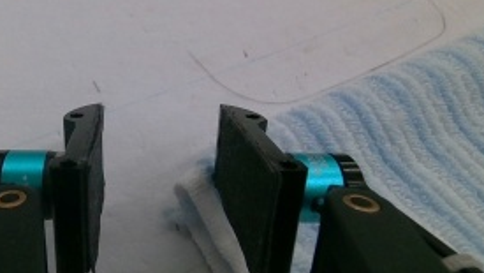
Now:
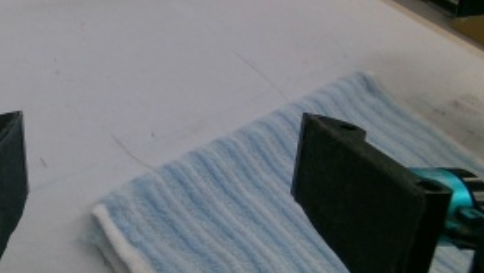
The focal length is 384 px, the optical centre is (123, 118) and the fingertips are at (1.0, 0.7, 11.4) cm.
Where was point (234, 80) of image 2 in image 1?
out of view
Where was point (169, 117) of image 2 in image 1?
[268, 31]
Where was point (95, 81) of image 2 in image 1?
out of view
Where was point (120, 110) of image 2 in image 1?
[201, 21]
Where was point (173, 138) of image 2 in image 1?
[274, 59]
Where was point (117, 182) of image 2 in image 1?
[195, 116]
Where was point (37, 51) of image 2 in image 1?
out of view
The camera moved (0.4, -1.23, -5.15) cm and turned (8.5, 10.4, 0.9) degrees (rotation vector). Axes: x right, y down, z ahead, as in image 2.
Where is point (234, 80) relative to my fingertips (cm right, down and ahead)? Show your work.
Match in image 1: out of view, so can't triangulate
Depth by eye ≈ 28.0 cm
Right of the camera = (x - centre x) * depth / focal length = (234 - 123) * 28.0 / 384 = 8.1 cm
Down from the camera = (y - centre y) * depth / focal length = (80 - 118) * 28.0 / 384 = -2.8 cm
From the fingertips = (right, down, depth) - fingertips = (8.1, -2.8, 28.0) - (1.0, 0.7, 11.4) = (7.1, -3.5, 16.6) cm
Would the fingertips close on that exact spot? no
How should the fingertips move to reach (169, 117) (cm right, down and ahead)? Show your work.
Match in image 1: (268, 31)
Lens distortion: small
With the camera's turn undone = (268, 31) rotated by (-8.5, -10.4, -0.9) degrees = (190, 91)
Parallax in y = 91 - 117 = -26 px
Pixels from centre = 91 - 118 = -27 px
Depth = (focal length * move down - pixels from centre * move ahead) / parallax = (384 * (-1.23) - (-27) * (-5.15)) / (-26) = (-472.32 - 139.05) / (-26) = -611.37 / (-26) = 23.5 cm
Right of the camera = (x - centre x) * depth / focal length = (169 - 123) * 23.5 / 384 = 2.8 cm
Down from the camera = (y - centre y) * depth / focal length = (117 - 118) * 23.5 / 384 = -0.1 cm
From the fingertips = (right, down, depth) - fingertips = (2.8, -0.1, 23.5) - (1.0, 0.7, 11.4) = (1.8, -0.8, 12.1) cm
Would the fingertips close on that exact spot? no
